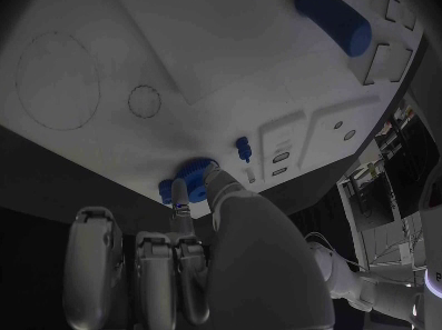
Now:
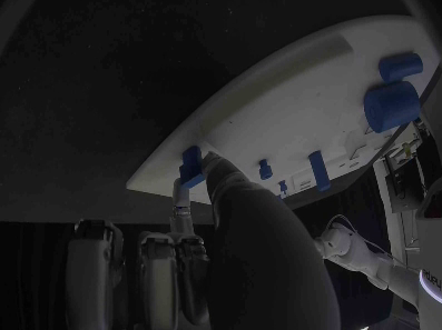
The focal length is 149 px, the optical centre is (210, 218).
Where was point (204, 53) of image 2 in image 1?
out of view
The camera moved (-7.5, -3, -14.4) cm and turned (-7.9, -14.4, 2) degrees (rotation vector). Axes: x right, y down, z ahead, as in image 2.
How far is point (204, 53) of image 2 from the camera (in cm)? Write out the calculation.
In image 1: out of view, so can't triangulate
Estimated depth ≈ 6.6 cm
